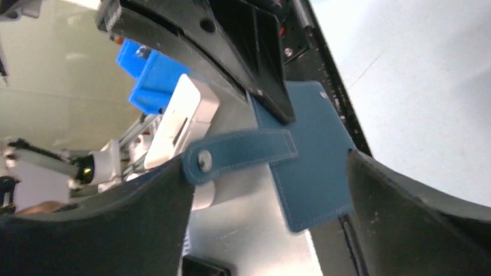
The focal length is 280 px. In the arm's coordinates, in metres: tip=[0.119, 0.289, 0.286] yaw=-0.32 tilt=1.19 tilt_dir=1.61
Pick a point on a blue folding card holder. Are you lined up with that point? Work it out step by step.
Blue folding card holder: at (303, 148)
Going straight down, the gripper lands at: (316, 155)
Offset right in the image ≈ -0.006 m
Offset up in the image ≈ 0.005 m
Image right, in the arm's axes = (cos(yaw), sin(yaw)) = (cos(-0.32), sin(-0.32)) = (0.949, -0.315)
Image up, in the arm's axes = (-sin(yaw), cos(yaw)) = (0.315, 0.949)
Move = offset right × image right + offset up × image up = -0.006 × (0.949, -0.315) + 0.005 × (0.315, 0.949) = (-0.004, 0.007) m
Goal = tip + move = (0.119, 0.289) + (-0.004, 0.007) = (0.115, 0.296) m
Length of the move = √((-0.004)² + 0.007²) = 0.008 m
Lined up (within 0.02 m)? 0.008 < 0.02, so yes
